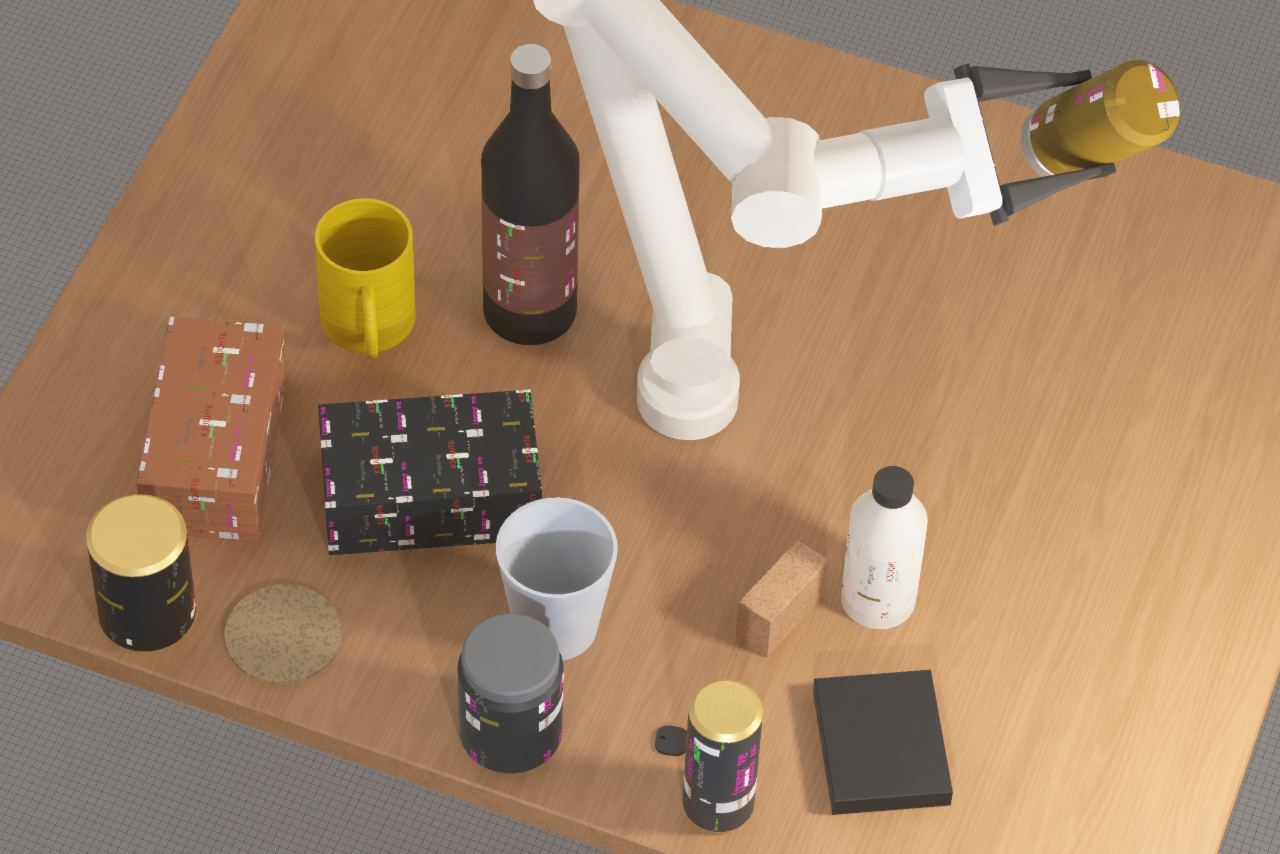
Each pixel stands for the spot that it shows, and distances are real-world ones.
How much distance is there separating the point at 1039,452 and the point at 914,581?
198mm

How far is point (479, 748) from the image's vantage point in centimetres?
284.8

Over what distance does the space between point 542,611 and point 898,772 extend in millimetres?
288

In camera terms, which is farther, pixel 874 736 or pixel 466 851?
pixel 466 851

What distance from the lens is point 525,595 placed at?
9.338ft

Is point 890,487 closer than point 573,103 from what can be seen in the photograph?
Yes

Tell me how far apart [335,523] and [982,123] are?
595mm

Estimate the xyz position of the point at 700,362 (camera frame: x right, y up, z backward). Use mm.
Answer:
(47, 50, -2980)

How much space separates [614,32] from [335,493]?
1.564 ft

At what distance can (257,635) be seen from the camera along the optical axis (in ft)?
9.62

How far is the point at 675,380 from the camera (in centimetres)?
300.0

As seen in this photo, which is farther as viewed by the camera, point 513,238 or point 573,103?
point 573,103

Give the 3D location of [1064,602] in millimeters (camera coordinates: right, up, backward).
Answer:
(326, -135, -2972)

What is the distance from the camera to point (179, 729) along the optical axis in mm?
3760

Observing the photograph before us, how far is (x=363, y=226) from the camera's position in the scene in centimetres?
308.6

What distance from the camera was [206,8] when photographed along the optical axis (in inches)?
170.10

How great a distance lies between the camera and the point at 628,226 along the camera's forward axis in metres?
2.89
